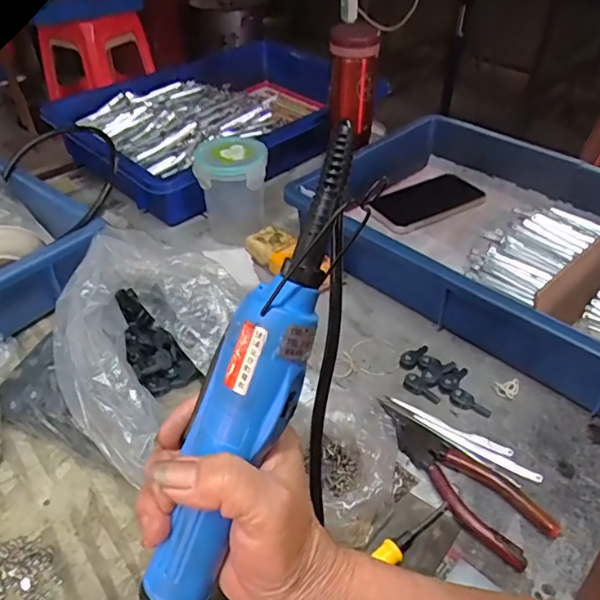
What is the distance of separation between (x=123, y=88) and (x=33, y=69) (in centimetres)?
160.9

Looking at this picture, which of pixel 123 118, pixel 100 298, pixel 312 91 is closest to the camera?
pixel 100 298

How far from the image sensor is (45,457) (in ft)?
1.338

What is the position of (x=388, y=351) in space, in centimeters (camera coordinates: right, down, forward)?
(8.3, 4.8, 49.1)

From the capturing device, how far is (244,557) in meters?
0.226

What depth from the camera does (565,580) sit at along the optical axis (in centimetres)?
33.8

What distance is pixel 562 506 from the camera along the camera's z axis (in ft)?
1.222

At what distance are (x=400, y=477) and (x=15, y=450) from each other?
0.298 m

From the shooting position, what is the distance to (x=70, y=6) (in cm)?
164.8

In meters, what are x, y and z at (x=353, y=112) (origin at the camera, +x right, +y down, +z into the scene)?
(0.067, -0.236, 0.661)

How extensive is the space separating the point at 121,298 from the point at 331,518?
0.899 feet

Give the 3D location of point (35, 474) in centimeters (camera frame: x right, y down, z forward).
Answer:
(-20.0, 13.2, 39.7)

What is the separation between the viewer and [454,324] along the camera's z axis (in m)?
0.487

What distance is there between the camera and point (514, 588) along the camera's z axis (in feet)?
1.100

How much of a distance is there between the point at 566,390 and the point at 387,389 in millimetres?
145

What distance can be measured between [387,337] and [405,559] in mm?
208

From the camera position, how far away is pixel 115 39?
1.786 m

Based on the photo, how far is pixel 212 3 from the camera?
81.53 inches

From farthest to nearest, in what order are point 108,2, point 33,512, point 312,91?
point 108,2
point 312,91
point 33,512

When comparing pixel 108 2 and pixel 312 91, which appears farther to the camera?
pixel 108 2

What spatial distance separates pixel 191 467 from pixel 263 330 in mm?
65

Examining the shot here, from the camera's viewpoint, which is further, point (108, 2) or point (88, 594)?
point (108, 2)

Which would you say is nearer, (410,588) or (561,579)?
(410,588)
